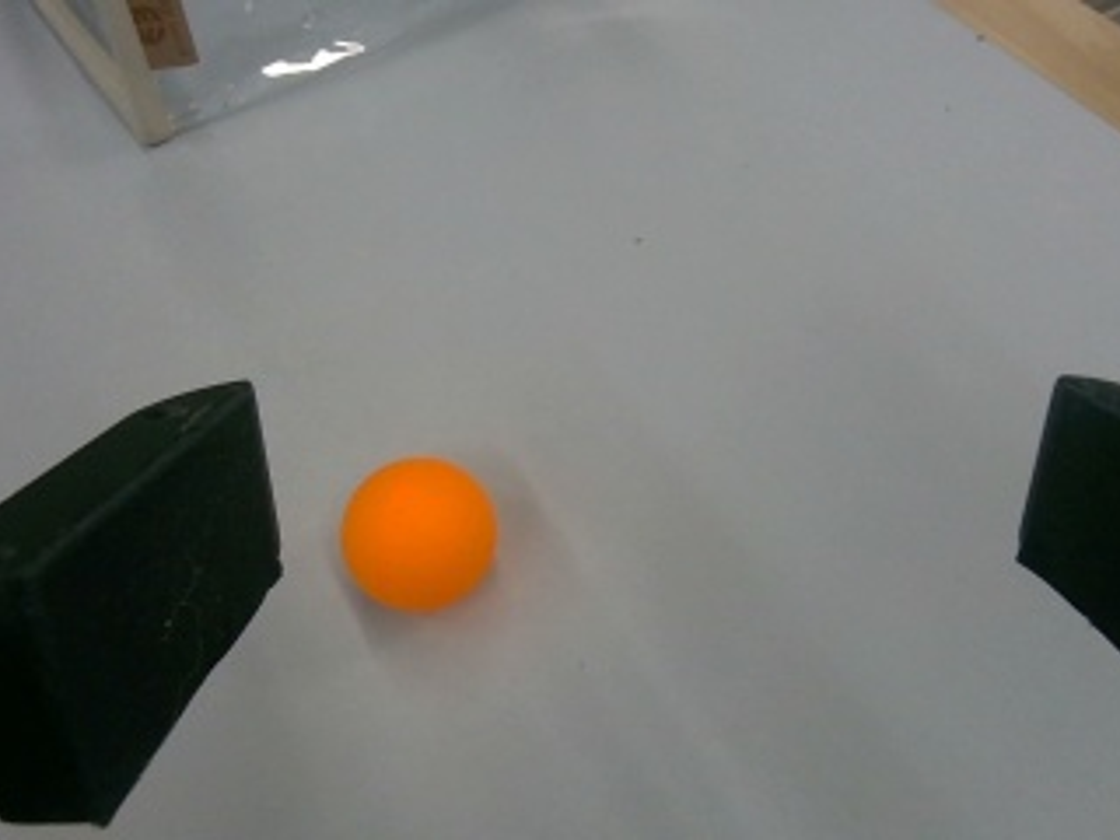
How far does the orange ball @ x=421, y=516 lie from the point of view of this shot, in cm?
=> 18.7 cm
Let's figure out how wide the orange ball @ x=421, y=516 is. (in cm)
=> 3.8 cm
